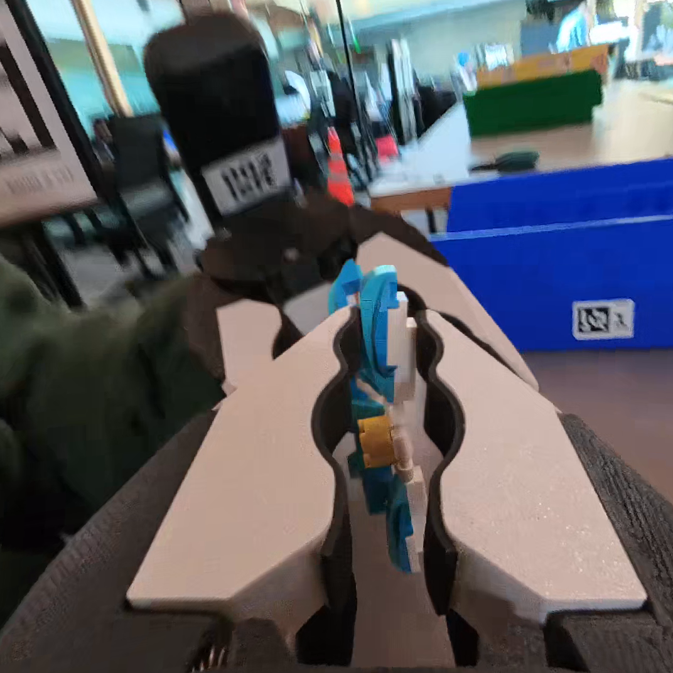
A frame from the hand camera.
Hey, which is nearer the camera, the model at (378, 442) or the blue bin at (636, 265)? The model, I think.
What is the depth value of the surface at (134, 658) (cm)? Estimated at 6.0 cm.
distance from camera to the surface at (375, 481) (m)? Close to 0.166 m.
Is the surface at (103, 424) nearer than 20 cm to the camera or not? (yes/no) no
